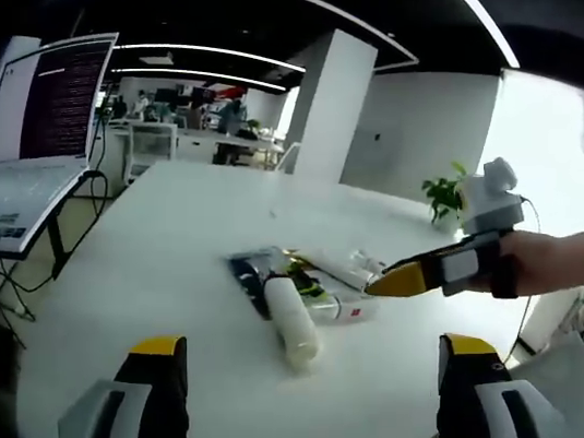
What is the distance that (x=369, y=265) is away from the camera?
0.450 meters

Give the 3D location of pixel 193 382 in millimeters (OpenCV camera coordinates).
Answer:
(-104, 160, 173)

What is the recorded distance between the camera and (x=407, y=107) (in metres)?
2.848

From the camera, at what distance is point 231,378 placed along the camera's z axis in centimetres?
19.2

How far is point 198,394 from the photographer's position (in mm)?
162

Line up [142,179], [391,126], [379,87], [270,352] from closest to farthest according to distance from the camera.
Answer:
[270,352] < [142,179] < [391,126] < [379,87]

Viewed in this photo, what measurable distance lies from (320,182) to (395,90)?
3.050 m

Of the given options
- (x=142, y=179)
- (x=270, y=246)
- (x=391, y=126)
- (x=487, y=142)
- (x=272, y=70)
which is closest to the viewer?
(x=270, y=246)

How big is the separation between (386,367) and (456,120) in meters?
3.052

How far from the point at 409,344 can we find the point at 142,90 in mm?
6922

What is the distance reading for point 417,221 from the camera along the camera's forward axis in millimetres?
1012

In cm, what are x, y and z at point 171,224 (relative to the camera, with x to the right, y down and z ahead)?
(-26.3, 0.8, 45.7)

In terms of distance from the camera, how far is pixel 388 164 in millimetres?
3189

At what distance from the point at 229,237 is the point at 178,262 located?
13.7cm

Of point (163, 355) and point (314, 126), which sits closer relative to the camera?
point (163, 355)

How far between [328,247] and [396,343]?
0.282 m

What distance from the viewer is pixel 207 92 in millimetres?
4344

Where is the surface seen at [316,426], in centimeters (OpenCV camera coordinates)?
(1.7, 19.8, 15.4)

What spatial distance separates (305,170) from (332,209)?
2321mm

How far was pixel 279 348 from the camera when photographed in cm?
24.4

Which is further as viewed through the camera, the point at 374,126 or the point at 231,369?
the point at 374,126

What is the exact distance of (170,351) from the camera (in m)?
0.079

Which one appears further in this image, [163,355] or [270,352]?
[270,352]
